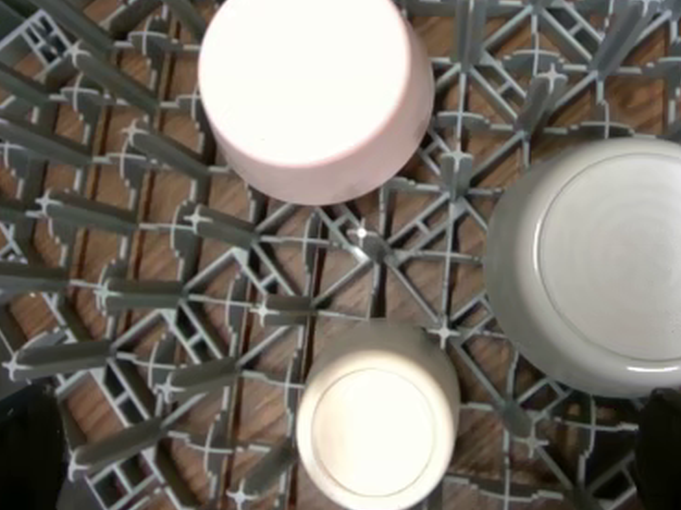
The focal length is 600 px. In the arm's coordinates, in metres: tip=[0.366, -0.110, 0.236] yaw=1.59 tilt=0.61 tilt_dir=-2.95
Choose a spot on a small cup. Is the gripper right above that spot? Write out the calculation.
Small cup: pixel (376, 427)
Where the gripper would land: (392, 353)
Offset right in the image ≈ -0.006 m
Offset up in the image ≈ -0.026 m
Image right, in the arm's axes = (cos(yaw), sin(yaw)) = (cos(1.59), sin(1.59)) = (-0.019, 1.000)
Image up, in the arm's axes = (-sin(yaw), cos(yaw)) = (-1.000, -0.019)
Move = offset right * image right + offset up * image up = -0.006 * (-0.019, 1.000) + (-0.026) * (-1.000, -0.019) = (0.026, -0.006) m
Target = tip + move = (0.366, -0.110) + (0.026, -0.006) = (0.392, -0.116) m
Length of the move = sqrt(0.026^2 + (-0.006)^2) = 0.027 m
Lined up (within 0.02 m)? 0.027 >= 0.02, so no
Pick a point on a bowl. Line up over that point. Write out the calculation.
Bowl: pixel (313, 76)
Where the gripper would land: (392, 353)
Offset right in the image ≈ -0.036 m
Offset up in the image ≈ 0.118 m
Image right, in the arm's axes = (cos(yaw), sin(yaw)) = (cos(1.59), sin(1.59)) = (-0.019, 1.000)
Image up, in the arm's axes = (-sin(yaw), cos(yaw)) = (-1.000, -0.019)
Move = offset right * image right + offset up * image up = -0.036 * (-0.019, 1.000) + 0.118 * (-1.000, -0.019) = (-0.117, -0.038) m
Target = tip + move = (0.366, -0.110) + (-0.117, -0.038) = (0.249, -0.148) m
Length of the move = sqrt((-0.117)^2 + (-0.038)^2) = 0.123 m
Lined up before the move (within 0.02 m)? 0.123 >= 0.02, so no
